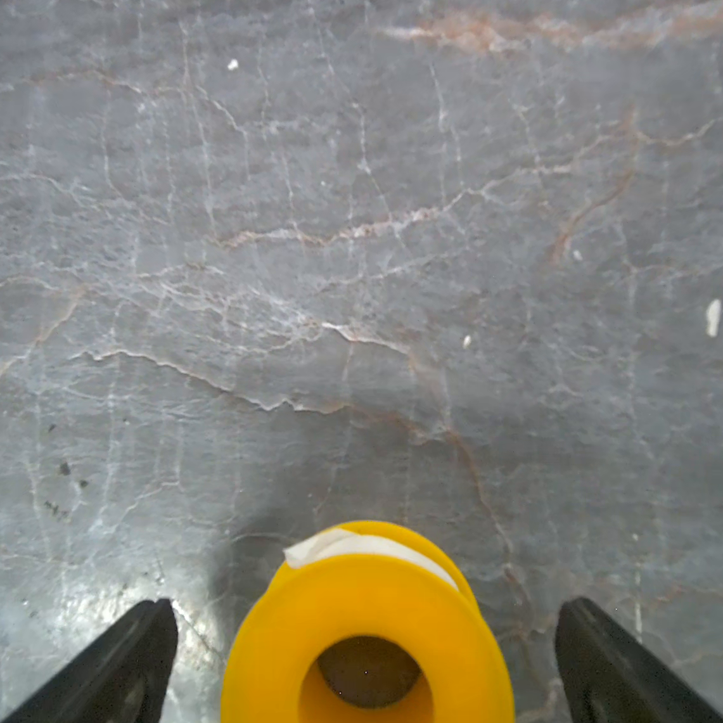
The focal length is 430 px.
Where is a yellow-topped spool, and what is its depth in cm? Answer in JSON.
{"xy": [345, 597], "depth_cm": 8.5}
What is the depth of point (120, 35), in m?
0.12
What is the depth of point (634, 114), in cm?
11.3
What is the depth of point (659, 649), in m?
0.10
